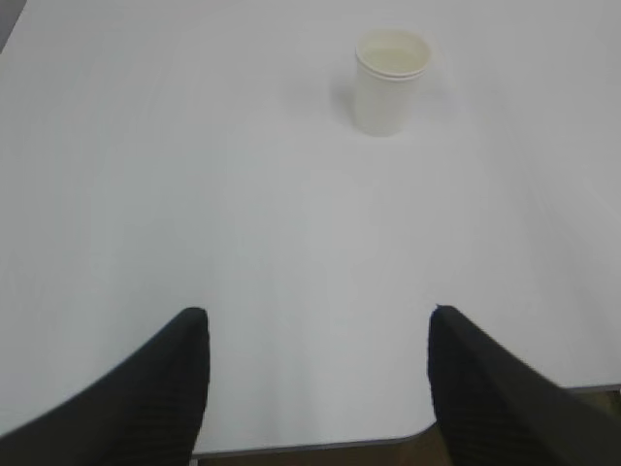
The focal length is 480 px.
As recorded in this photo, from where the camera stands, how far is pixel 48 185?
1.471ft

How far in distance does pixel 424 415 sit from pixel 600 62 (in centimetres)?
50.1

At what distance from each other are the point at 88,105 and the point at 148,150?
3.85 inches

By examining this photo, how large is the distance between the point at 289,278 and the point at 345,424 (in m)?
0.122

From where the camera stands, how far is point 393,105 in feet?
1.532

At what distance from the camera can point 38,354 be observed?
0.357 meters

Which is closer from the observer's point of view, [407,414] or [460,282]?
[407,414]

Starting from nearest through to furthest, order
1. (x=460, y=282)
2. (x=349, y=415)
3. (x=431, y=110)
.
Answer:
(x=349, y=415)
(x=460, y=282)
(x=431, y=110)

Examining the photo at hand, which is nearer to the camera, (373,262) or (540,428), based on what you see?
(540,428)

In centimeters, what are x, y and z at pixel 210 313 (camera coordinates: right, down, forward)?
(-8.0, 7.6, 38.1)

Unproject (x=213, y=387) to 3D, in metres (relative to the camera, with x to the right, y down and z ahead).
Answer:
(-0.070, 0.124, 0.348)

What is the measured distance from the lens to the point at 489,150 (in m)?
0.500

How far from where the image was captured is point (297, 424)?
33.6 cm

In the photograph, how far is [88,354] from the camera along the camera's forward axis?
35.9cm

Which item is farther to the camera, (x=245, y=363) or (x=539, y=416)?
(x=245, y=363)

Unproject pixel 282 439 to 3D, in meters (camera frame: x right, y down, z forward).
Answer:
(-0.019, 0.152, 0.330)

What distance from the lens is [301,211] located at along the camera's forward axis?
444 millimetres

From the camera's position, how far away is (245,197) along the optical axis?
45.1 centimetres

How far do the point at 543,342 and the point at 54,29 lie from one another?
62.8 centimetres

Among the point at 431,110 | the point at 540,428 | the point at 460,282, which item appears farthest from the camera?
the point at 431,110

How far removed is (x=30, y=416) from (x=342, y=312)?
9.20 inches

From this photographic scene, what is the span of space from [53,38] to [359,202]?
0.425 metres

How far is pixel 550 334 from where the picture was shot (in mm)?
383
